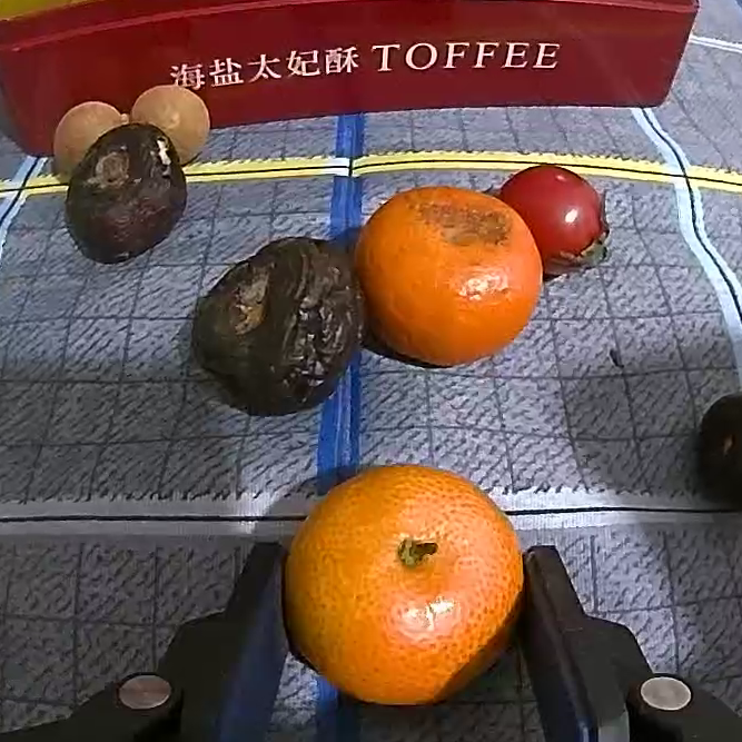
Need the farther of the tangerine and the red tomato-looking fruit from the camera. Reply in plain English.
It would be the red tomato-looking fruit.
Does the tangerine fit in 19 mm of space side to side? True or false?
False
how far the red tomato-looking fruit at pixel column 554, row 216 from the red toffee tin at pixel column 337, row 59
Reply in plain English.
About 86 mm.
